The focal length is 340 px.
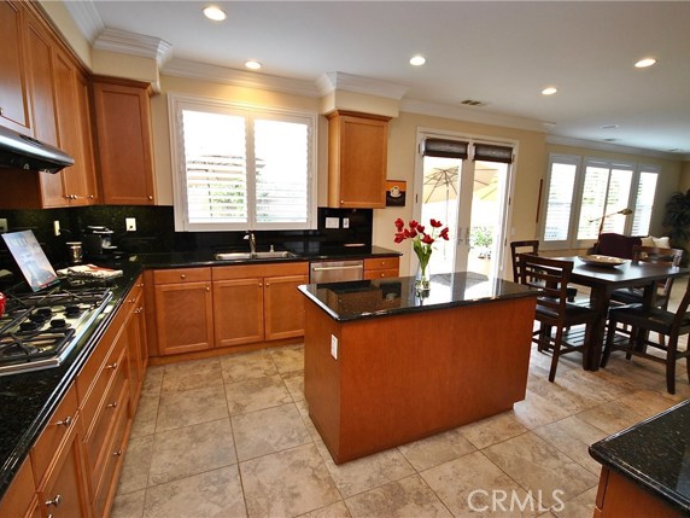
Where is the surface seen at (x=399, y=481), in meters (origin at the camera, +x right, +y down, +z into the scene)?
(0.30, 1.20, 1.85)

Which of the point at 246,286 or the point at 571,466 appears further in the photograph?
the point at 246,286

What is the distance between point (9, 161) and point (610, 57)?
404cm

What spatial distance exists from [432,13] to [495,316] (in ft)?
6.63

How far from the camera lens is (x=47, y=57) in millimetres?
1995

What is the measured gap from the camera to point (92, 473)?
1.34m

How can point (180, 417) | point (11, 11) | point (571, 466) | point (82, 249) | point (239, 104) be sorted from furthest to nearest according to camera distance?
point (239, 104), point (82, 249), point (180, 417), point (571, 466), point (11, 11)

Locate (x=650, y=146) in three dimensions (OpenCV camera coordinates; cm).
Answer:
(579, -212, 651)

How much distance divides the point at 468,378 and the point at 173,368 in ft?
7.99

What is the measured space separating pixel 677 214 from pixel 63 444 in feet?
33.4

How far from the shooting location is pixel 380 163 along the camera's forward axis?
152 inches

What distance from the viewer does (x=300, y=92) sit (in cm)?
362

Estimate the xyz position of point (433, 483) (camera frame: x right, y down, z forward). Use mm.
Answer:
(475, 1202, 1838)

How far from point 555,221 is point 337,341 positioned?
5740mm

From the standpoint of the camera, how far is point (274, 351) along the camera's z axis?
3367 mm

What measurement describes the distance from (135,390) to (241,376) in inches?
31.6

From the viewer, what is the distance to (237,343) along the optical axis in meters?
3.25

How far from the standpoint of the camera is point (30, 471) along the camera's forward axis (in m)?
0.86

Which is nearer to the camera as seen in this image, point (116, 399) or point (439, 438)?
point (116, 399)

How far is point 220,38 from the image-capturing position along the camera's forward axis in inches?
104

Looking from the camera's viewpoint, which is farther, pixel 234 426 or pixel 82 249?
pixel 82 249

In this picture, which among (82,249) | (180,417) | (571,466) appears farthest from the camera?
(82,249)

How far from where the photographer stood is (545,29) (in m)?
2.42
